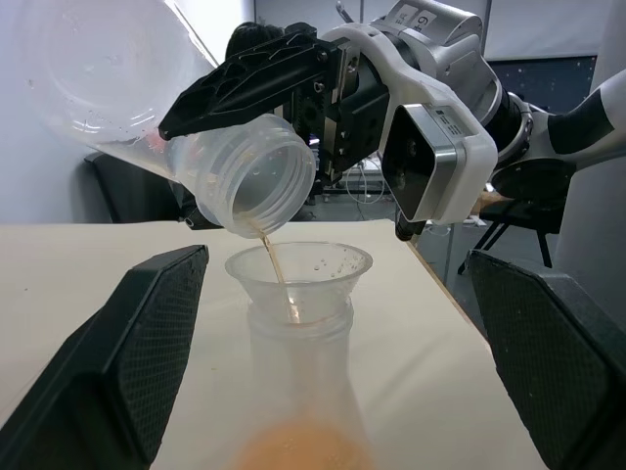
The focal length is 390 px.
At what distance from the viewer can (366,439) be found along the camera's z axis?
9.57 inches

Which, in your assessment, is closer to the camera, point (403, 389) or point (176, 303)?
point (176, 303)

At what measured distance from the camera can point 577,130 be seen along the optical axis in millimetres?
290

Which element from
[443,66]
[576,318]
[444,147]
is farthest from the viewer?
[443,66]

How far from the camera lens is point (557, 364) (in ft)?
0.216

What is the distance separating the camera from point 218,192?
0.153 meters

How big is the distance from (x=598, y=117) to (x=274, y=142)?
0.267m

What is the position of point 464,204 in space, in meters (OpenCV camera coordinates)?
(0.060, -0.013, 0.152)

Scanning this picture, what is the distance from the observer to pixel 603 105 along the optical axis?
282 millimetres

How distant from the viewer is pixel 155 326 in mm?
67

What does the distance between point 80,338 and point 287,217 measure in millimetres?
125

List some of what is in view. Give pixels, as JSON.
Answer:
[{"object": "thin orange stream", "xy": [278, 278]}, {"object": "clear funnel", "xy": [298, 270]}]

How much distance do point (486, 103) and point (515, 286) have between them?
0.220 meters

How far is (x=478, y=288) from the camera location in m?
0.097

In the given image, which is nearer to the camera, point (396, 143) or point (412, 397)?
point (396, 143)

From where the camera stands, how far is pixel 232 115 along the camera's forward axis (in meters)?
0.138

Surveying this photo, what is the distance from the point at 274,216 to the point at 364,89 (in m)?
0.067

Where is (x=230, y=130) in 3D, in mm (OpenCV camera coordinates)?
(-32, -41, 149)
